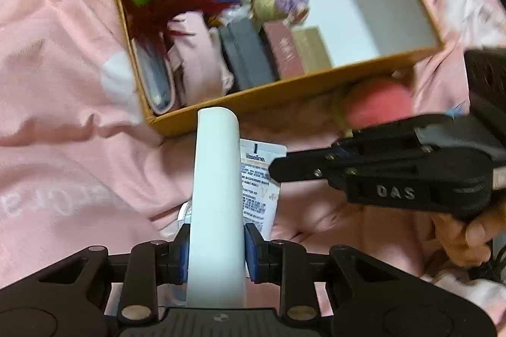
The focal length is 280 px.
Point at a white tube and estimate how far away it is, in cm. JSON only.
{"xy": [215, 270], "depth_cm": 11.2}
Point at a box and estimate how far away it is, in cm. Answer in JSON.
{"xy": [369, 12], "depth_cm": 29.8}
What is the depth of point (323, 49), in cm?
27.8
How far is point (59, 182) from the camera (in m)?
0.196
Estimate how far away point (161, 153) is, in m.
0.296
